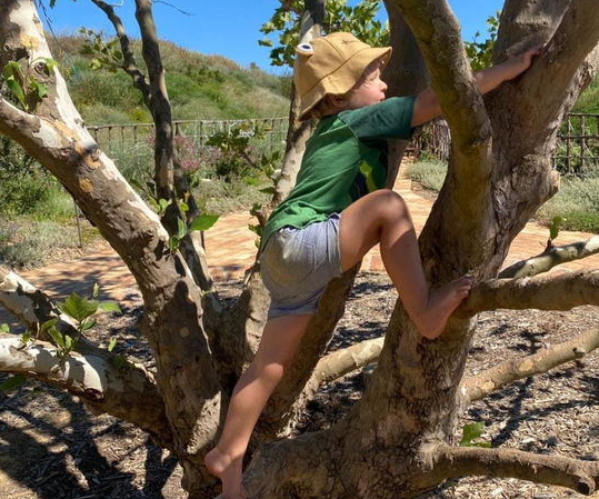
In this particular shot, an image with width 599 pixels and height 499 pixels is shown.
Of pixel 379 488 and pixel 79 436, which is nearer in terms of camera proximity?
pixel 379 488

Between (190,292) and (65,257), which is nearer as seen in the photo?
(190,292)

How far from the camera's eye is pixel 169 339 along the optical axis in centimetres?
221

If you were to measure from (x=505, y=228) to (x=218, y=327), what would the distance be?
1.36 meters

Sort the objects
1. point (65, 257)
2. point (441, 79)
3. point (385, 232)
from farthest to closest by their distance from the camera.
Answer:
point (65, 257), point (385, 232), point (441, 79)

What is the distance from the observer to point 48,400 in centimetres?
373

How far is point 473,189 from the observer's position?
151cm

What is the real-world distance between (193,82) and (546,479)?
31212 mm

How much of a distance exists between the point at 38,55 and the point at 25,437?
213 centimetres

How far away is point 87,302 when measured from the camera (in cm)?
207

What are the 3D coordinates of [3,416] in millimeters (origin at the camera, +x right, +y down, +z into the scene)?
(-1638, 924, 3602)

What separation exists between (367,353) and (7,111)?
5.55 ft

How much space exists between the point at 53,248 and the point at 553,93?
7816 mm

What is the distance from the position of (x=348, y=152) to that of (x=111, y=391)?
1.17 meters

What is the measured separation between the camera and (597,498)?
253cm

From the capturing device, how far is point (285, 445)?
2012 millimetres

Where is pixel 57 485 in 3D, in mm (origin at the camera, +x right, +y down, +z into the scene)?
(-1057, 1027, 2841)

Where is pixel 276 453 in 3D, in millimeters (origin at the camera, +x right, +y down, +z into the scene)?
(-70, 608, 1944)

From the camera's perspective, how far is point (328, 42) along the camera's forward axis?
2022mm

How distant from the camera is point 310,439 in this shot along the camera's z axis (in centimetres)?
212

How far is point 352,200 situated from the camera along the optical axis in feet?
6.31

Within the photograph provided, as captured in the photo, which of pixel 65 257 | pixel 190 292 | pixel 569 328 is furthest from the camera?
pixel 65 257

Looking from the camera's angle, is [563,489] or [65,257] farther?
[65,257]
